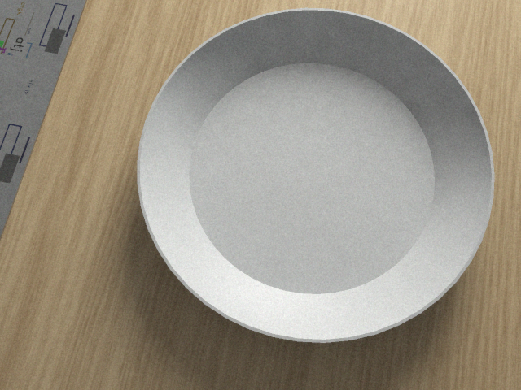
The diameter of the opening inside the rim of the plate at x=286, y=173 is 17.9 cm.
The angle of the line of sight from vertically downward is 17 degrees.
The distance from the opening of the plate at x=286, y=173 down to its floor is 1.9 cm.
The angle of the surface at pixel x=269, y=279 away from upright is 90 degrees.
